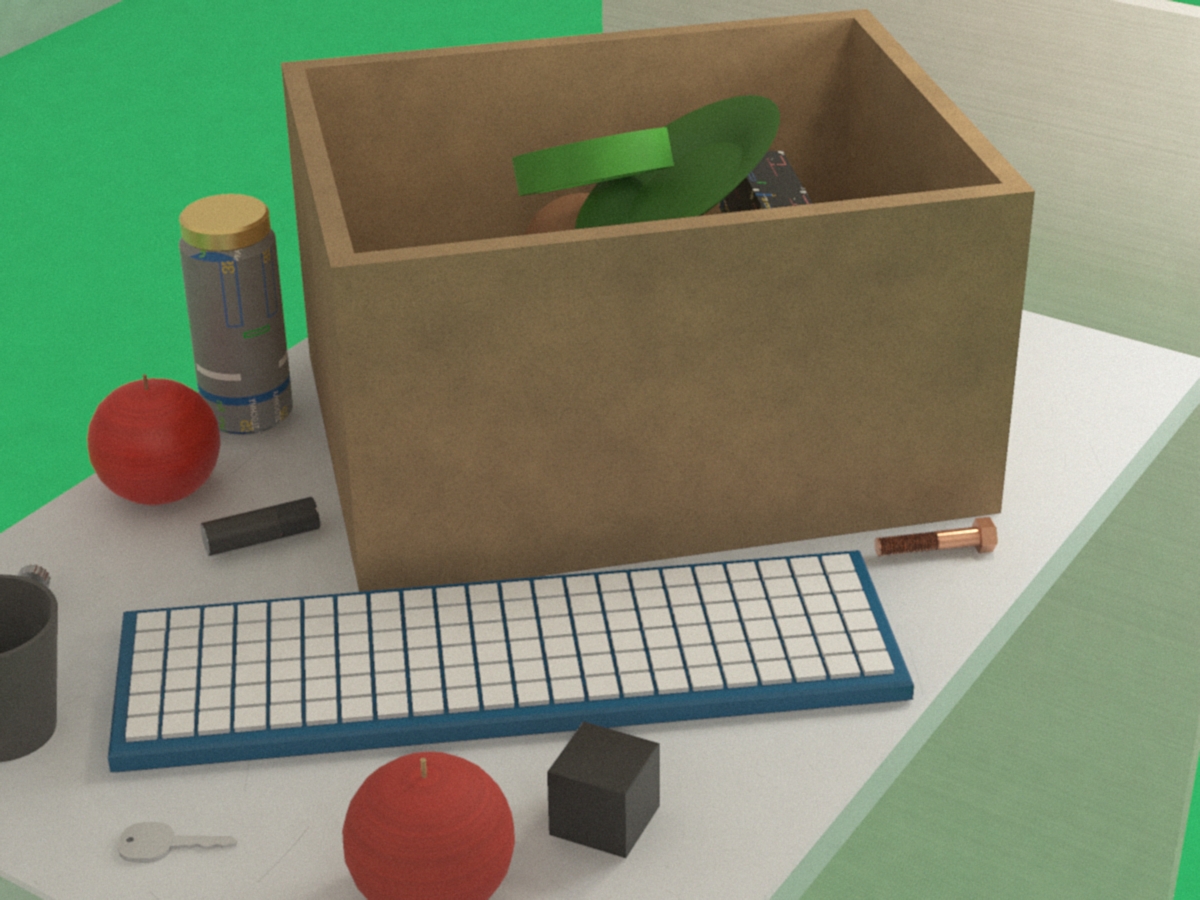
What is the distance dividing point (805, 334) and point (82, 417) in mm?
2203

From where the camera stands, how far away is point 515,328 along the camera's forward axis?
3.878ft

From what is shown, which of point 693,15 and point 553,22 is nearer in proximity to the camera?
point 693,15

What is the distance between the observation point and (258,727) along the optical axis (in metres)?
1.13

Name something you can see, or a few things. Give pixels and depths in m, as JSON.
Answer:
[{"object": "key", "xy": [161, 842], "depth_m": 1.076}, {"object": "jar", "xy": [236, 312], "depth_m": 1.360}]

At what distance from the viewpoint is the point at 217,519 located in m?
1.29

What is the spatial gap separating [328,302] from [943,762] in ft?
3.08

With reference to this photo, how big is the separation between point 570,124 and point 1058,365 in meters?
0.38

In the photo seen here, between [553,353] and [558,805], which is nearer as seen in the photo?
[558,805]

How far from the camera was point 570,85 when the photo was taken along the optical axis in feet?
4.67

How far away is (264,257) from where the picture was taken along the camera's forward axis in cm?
135.4

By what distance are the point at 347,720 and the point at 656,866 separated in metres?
0.19

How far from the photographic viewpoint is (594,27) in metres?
4.59

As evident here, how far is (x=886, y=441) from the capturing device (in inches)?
50.28

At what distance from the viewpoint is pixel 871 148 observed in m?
1.44

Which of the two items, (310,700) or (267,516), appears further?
(267,516)

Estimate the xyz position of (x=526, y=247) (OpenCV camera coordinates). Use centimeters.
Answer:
(-4.0, -11.0, 115.7)

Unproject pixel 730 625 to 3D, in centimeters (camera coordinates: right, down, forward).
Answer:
(7.4, 9.9, 120.2)
